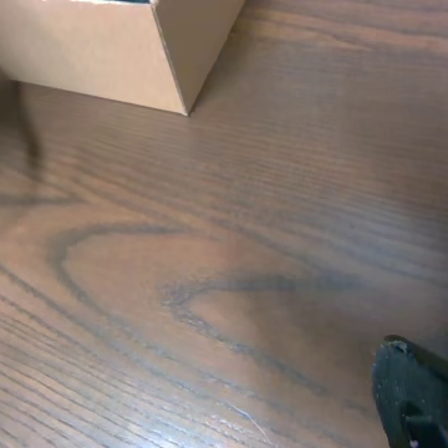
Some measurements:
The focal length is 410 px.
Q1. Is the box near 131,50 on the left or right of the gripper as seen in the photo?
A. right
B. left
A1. B

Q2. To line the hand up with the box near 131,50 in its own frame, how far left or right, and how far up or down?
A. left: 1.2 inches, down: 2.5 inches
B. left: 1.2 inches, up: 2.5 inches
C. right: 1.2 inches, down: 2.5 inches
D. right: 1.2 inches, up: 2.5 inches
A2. B

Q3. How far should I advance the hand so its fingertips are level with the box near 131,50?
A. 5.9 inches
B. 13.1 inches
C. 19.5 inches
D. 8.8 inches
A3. D

